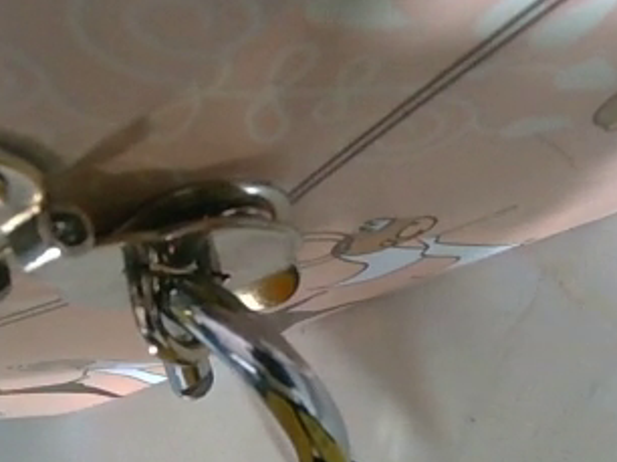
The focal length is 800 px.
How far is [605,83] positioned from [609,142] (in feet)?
0.04

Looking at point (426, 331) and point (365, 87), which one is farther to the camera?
point (426, 331)

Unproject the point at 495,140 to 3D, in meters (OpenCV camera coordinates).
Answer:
(0.016, -0.008, 0.068)

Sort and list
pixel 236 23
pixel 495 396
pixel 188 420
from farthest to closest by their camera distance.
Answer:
1. pixel 188 420
2. pixel 495 396
3. pixel 236 23

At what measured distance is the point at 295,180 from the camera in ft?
0.23

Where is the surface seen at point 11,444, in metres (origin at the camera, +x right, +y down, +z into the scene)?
(-0.069, 0.050, 0.183)

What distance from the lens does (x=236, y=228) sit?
0.07m

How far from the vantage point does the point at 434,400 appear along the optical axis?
11.0cm

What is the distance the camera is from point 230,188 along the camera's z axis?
6.7cm

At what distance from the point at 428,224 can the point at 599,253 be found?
0.083ft

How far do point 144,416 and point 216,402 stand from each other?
0.02 metres

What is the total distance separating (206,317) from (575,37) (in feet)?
0.13

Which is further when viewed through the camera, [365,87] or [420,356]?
[420,356]

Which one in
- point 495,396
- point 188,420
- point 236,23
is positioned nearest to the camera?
point 236,23

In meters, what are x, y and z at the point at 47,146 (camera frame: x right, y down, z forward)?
(-0.018, -0.006, 0.056)

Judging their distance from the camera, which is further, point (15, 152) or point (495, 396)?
point (495, 396)

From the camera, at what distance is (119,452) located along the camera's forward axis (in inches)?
6.13

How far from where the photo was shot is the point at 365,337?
0.12 m

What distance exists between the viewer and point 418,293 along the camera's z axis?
11.4 centimetres

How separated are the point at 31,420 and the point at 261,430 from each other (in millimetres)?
73

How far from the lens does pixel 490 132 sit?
0.07 metres

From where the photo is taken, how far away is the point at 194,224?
69mm
